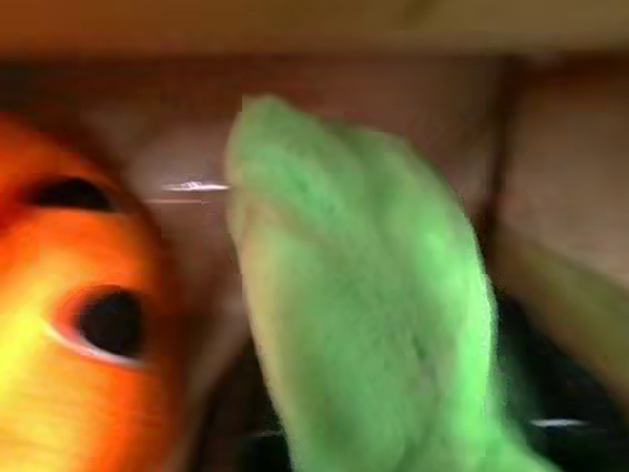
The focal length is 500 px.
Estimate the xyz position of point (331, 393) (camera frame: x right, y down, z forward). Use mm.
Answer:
(2, 19, 60)

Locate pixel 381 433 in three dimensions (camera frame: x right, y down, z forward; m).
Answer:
(0.008, 0.023, 0.058)

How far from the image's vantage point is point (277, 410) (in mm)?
60

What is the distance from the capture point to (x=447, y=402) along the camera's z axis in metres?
0.060

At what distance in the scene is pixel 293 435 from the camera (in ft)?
0.191

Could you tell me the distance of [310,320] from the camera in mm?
63

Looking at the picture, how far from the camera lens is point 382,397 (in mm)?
60

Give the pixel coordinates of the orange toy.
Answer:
(31,329)

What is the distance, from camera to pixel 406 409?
0.195 ft

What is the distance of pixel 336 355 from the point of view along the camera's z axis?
6.1 cm

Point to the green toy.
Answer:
(374, 355)

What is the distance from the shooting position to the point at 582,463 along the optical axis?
0.060 m
